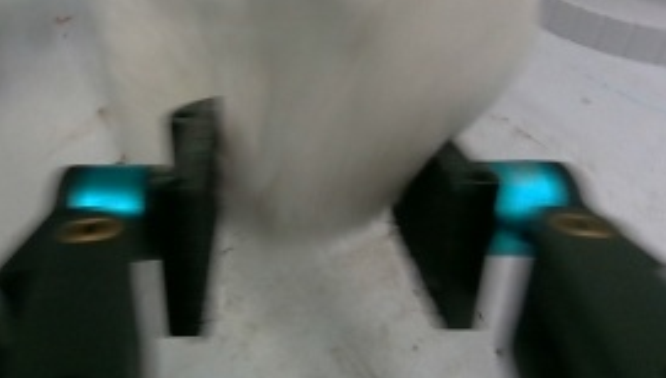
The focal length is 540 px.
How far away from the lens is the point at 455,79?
0.099 m

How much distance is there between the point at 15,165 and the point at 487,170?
19.7cm

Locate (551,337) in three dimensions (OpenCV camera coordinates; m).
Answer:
(0.027, 0.018, 0.071)

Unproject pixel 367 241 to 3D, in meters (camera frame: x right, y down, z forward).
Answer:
(0.010, 0.017, 0.173)

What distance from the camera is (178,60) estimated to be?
4.31 inches

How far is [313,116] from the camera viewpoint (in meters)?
0.098

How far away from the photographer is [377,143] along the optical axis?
0.328 ft

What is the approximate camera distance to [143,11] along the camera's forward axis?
4.34 inches

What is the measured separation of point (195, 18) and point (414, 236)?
0.060m

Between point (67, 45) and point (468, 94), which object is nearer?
point (468, 94)

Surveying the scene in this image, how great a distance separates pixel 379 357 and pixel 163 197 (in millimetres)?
90

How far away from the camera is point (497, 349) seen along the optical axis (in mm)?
149

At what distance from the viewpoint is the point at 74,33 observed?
0.876ft

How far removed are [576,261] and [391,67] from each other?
1.72 inches

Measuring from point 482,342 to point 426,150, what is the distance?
7.1cm

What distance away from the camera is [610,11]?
211mm

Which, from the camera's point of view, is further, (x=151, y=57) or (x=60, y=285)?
(x=151, y=57)

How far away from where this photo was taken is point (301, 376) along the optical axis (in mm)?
148

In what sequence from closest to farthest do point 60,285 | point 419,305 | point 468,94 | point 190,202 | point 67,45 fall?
point 60,285
point 190,202
point 468,94
point 419,305
point 67,45

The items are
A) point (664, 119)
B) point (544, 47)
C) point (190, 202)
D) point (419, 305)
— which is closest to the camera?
point (190, 202)

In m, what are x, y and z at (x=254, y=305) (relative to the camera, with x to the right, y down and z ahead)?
(-0.024, 0.035, 0.162)

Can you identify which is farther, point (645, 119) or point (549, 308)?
point (645, 119)
